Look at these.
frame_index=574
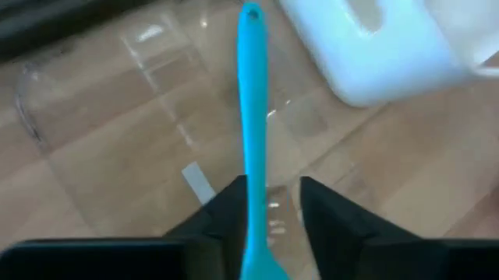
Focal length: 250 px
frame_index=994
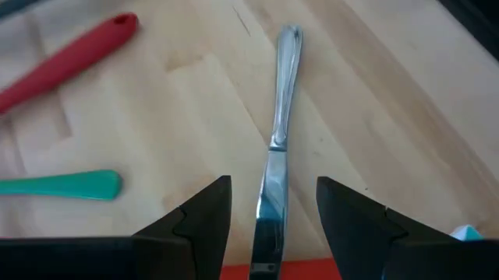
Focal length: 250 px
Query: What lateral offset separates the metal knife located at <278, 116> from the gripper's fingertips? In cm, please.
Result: 1.0 cm to the right
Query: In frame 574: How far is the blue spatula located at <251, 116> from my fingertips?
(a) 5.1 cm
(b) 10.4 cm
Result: a
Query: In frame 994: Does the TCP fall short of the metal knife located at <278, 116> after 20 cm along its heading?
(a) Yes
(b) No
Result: b
